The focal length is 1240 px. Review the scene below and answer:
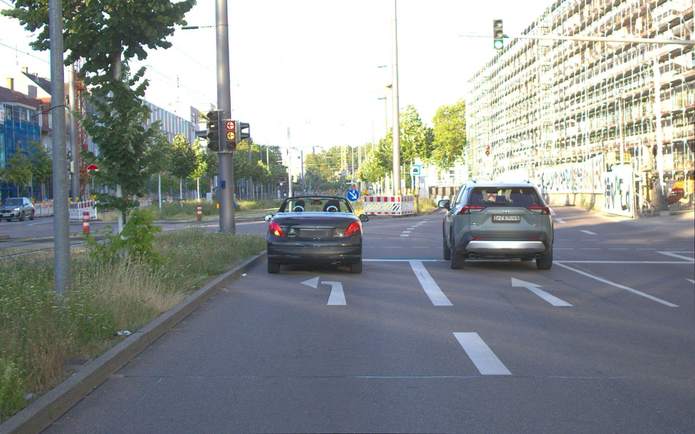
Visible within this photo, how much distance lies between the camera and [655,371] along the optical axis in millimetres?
10568

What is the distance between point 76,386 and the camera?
8926mm

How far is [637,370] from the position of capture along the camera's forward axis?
10558mm

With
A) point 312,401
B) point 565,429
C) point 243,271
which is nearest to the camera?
point 565,429

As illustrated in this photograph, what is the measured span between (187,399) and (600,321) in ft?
22.4

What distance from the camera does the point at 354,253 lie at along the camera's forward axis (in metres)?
21.2

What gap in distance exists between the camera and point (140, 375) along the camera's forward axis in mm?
10206

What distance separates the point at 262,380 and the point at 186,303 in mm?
5207

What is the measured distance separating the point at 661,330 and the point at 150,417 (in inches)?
281

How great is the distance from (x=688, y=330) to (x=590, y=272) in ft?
30.3

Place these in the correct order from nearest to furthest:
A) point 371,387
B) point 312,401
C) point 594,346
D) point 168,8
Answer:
point 312,401, point 371,387, point 594,346, point 168,8

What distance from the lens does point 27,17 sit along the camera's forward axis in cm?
1862

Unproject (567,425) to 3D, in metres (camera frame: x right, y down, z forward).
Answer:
(1.44, 1.38, 8.06)

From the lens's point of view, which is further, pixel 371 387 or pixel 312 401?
pixel 371 387

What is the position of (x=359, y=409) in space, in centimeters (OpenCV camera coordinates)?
(10, 136, 863)

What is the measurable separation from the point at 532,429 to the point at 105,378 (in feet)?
11.0

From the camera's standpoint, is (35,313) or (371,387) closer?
(371,387)

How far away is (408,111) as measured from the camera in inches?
2426

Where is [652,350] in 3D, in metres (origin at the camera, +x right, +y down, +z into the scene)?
(2.93, 1.31, 11.84)

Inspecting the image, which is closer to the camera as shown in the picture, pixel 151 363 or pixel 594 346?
pixel 151 363

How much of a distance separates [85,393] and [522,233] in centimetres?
1382

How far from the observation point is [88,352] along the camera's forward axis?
34.2ft

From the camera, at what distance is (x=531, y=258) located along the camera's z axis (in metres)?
21.8
